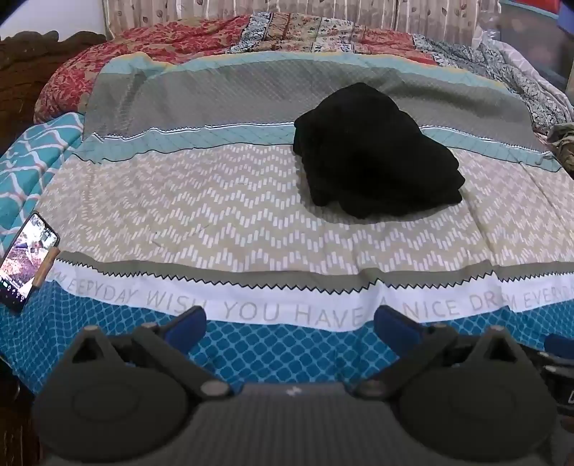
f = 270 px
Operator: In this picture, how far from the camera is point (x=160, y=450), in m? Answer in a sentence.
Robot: The depth of point (x=160, y=450) is 0.04 meters.
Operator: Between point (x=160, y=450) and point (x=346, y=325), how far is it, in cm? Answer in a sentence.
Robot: The straight-line distance between point (x=346, y=325) and point (x=160, y=450) is 22 centimeters.
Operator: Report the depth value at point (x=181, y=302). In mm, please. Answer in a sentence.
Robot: From the viewpoint of this photo, point (x=181, y=302) is 254 millimeters away.
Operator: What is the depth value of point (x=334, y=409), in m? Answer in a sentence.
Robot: Relative to the camera, point (x=334, y=409) sits at a depth of 0.05 meters.
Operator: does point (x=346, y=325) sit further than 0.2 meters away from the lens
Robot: yes
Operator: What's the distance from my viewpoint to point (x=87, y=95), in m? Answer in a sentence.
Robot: Point (x=87, y=95) has a depth from the camera of 0.51 meters.
